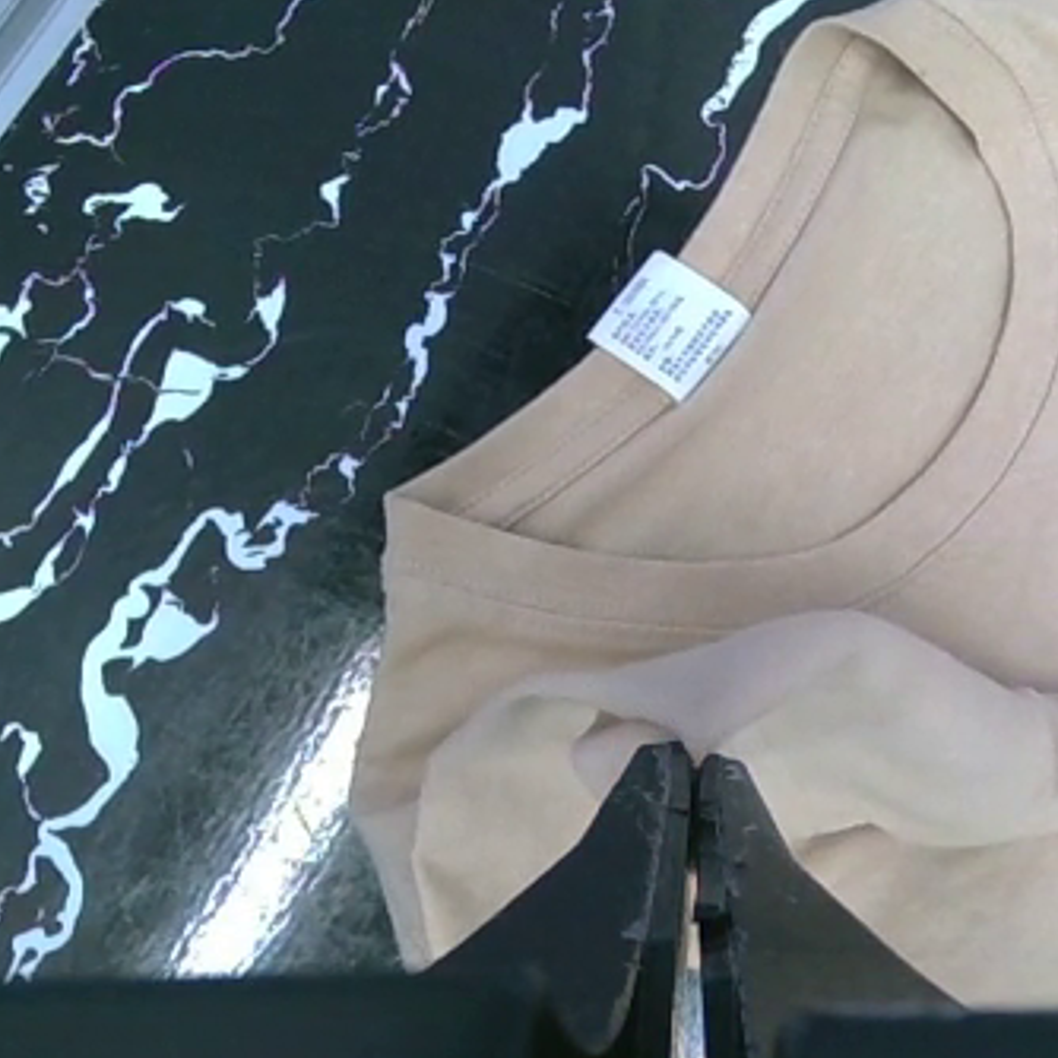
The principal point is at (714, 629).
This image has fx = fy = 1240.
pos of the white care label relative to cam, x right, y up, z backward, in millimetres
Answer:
(-12, 79, -319)
